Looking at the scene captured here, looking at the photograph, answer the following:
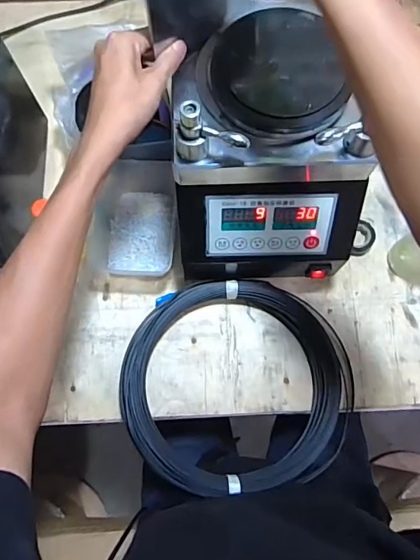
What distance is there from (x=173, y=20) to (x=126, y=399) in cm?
45.0

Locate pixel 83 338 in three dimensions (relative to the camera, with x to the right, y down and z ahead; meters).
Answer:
(-0.186, 0.087, 0.640)

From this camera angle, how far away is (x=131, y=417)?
58.2 cm

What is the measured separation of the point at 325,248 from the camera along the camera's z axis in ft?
1.809

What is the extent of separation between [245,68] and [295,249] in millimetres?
225

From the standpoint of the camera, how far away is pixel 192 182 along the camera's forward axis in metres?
0.484

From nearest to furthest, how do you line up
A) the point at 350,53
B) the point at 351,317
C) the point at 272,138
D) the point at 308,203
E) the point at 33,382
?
the point at 350,53, the point at 33,382, the point at 272,138, the point at 308,203, the point at 351,317

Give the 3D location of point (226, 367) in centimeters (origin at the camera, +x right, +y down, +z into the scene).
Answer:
(2.4, 12.7, 63.0)

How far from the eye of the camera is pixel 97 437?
4.373ft

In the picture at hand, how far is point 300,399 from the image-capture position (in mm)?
621

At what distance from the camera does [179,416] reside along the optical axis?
2.004 ft

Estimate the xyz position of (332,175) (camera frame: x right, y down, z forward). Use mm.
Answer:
(152, -129, 537)

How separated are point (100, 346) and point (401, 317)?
0.447 metres

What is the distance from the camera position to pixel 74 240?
0.385 metres

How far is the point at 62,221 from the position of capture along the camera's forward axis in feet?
1.227

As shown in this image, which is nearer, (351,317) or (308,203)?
(308,203)

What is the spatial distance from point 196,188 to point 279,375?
0.298m

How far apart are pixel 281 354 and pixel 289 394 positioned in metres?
0.056

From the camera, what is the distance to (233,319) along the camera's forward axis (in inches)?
25.50

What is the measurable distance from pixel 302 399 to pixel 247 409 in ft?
0.262

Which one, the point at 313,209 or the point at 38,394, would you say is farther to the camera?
the point at 313,209

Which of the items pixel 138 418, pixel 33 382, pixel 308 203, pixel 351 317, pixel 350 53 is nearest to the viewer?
pixel 350 53
